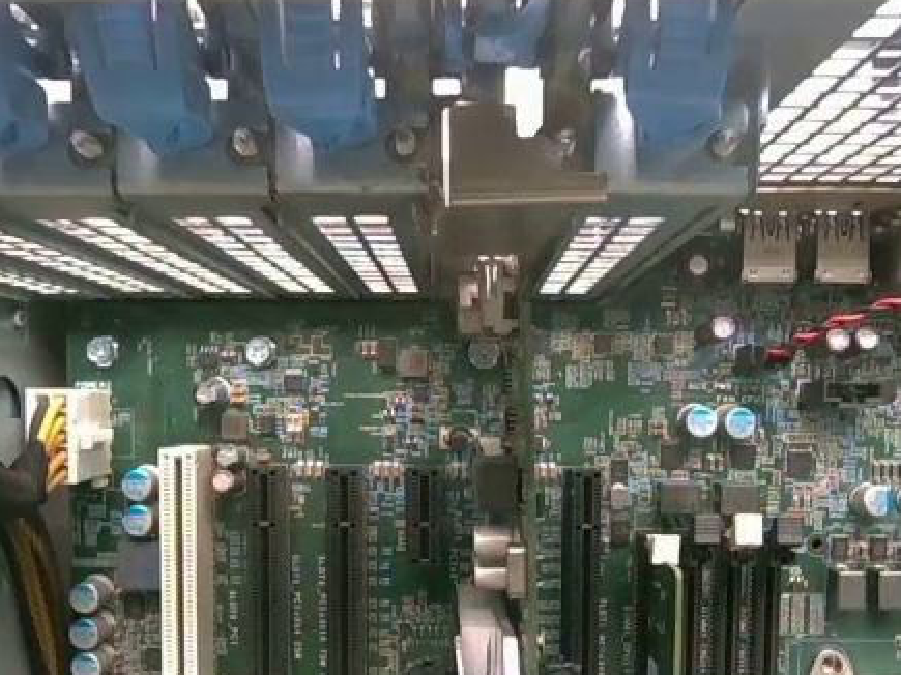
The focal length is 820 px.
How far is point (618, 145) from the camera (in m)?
0.104
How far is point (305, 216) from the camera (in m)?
0.119
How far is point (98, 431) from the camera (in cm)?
20.4
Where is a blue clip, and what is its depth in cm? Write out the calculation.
Pixel: (309, 63)
Edges: (264, 79), (366, 65)
Span in pixels = sqrt((366 - 264)^2 + (79 - 65)^2) = 103 px
Physical span: about 1.2 cm
Depth = focal length * physical span / span in pixels = 820 * 1.2 / 103 = 9.6 cm
